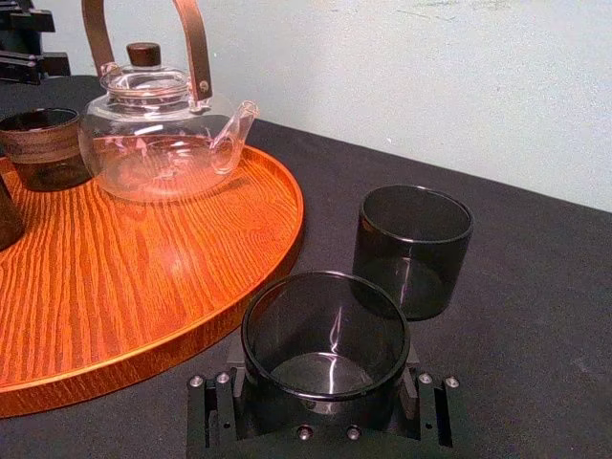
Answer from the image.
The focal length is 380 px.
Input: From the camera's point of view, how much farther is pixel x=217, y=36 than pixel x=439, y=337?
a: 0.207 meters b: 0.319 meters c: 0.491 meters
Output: b: 0.319 meters
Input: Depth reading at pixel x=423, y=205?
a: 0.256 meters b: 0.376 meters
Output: a: 0.256 meters
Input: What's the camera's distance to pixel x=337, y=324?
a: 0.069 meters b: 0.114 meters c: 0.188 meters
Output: c: 0.188 meters
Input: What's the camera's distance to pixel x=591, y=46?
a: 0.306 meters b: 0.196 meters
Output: a: 0.306 meters
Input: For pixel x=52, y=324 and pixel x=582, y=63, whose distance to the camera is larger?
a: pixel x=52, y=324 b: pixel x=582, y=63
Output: b: pixel x=582, y=63
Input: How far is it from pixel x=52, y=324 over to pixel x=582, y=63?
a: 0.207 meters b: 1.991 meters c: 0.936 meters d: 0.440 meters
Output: d: 0.440 meters
